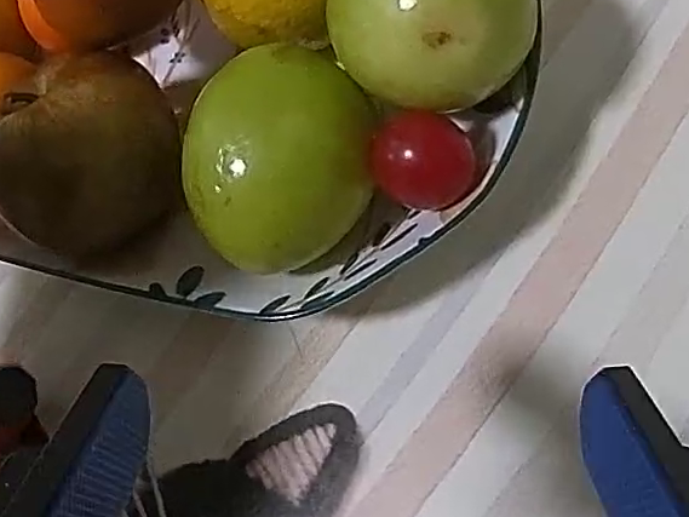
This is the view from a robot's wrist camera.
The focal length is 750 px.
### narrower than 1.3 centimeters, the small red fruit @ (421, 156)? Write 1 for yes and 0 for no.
0

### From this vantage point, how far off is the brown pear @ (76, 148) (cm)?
20 centimeters

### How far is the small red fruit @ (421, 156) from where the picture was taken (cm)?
18 centimeters

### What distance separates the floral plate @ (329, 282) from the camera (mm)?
197 millimeters

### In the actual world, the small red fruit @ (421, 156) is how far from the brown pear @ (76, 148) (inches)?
4 inches

